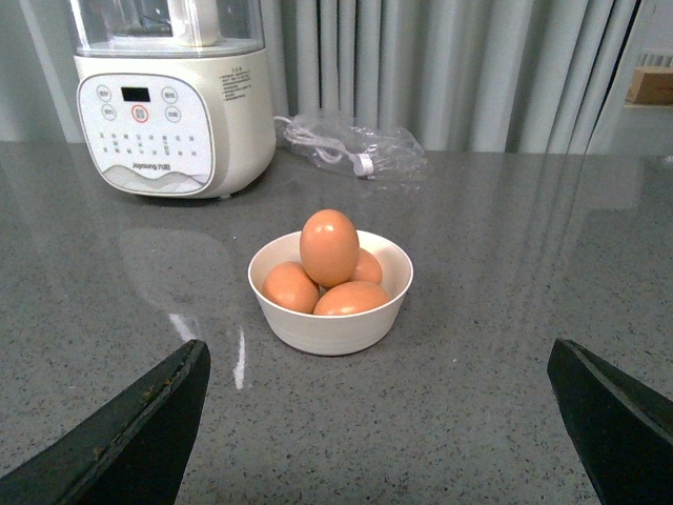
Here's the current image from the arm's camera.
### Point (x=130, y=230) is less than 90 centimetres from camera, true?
yes

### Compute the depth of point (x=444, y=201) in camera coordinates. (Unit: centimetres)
Close to 52.8 centimetres.

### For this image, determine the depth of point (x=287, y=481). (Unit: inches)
The camera is 8.4 inches from point (x=287, y=481).

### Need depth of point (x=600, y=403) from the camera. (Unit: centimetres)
8.3 centimetres.

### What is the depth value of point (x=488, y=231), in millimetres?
Roughly 455 millimetres.

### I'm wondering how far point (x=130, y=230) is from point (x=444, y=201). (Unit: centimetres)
Roughly 37.0 centimetres in a straight line.

